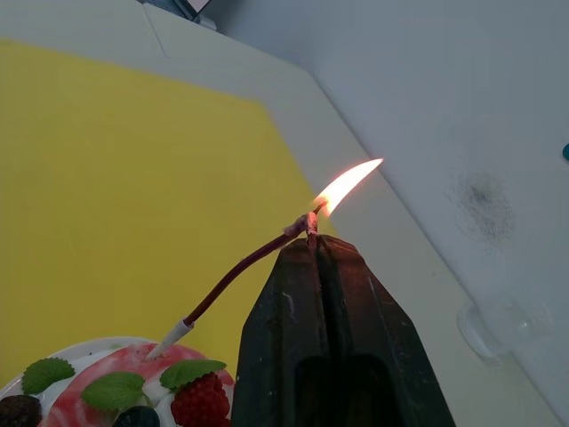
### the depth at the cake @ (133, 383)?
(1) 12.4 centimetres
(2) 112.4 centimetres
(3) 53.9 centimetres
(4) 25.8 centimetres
1

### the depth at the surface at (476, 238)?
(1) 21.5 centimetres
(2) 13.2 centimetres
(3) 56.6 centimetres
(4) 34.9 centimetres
3

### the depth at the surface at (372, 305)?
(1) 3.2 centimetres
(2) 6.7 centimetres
2

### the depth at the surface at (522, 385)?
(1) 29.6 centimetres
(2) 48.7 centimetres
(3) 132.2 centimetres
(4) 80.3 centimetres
2

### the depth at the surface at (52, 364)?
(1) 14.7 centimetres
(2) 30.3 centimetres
1

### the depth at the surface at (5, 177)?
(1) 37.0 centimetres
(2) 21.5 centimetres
2

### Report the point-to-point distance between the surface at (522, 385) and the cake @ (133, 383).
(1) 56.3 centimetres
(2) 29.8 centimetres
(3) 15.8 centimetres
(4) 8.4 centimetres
1

